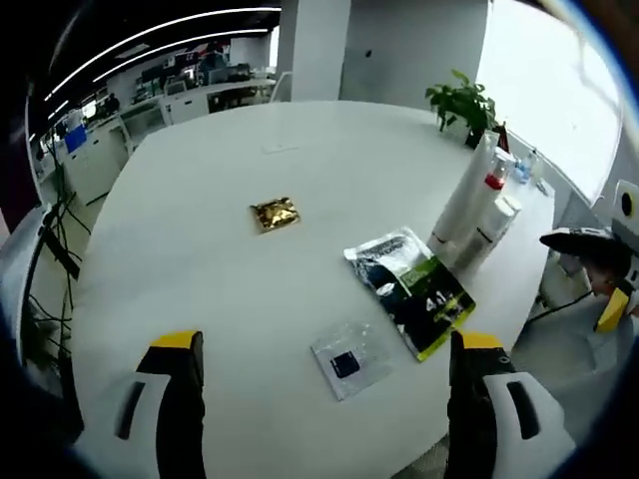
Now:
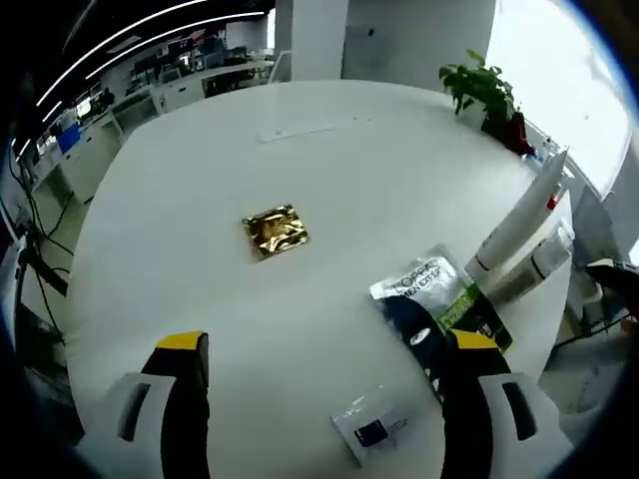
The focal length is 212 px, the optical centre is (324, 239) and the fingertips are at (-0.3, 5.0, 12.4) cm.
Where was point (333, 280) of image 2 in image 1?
[317, 247]
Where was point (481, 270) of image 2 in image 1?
[439, 244]
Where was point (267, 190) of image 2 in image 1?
[267, 186]
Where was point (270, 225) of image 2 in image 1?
[271, 209]
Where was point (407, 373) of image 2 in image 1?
[374, 315]
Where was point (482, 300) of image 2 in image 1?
[442, 268]
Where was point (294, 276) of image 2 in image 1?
[287, 244]
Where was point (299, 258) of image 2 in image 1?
[292, 233]
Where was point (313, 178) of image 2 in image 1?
[306, 179]
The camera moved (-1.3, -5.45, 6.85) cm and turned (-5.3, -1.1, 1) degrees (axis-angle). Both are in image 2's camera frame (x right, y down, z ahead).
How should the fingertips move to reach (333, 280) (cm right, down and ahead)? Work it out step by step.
Match in image 1: (317, 247)
Lens distortion: small
With the camera's turn undone = (317, 247) rotated by (5.3, 1.1, -1) degrees = (321, 227)
Shift in y = 227 - 280 = -53 px
Pixels from centre = 227 - 239 = -12 px
Depth = (focal length × move down - pixels from centre × move ahead) / shift = (212 × (-5.45) - (-12) × 6.85) / (-53) = (-1155.4 - (-82.2)) / (-53) = -1073.2 / (-53) = 20.2 cm
Right of the camera = (x - centre x) × depth / focal length = (333 - 324) × 20.2 / 212 = 0.9 cm
Down from the camera = (y - centre y) × depth / focal length = (280 - 239) × 20.2 / 212 = 3.9 cm
Offset = (right, down, depth) - fingertips = (0.9, 3.9, 20.2) - (-0.3, 5.0, 12.4) = (1.2, -1.1, 7.8) cm
Between the fingers? no
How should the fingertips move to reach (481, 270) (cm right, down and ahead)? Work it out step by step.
Match in image 1: (439, 244)
Lens distortion: too large to triangulate
Depth ≈ 17.9 cm
Right of the camera ≈ 16.8 cm
Down from the camera ≈ 3.3 cm
Offset = (right, down, depth) - fingertips = (16.8, 3.3, 17.9) - (-0.3, 5.0, 12.4) = (17.1, -1.7, 5.5) cm
Between the fingers? no
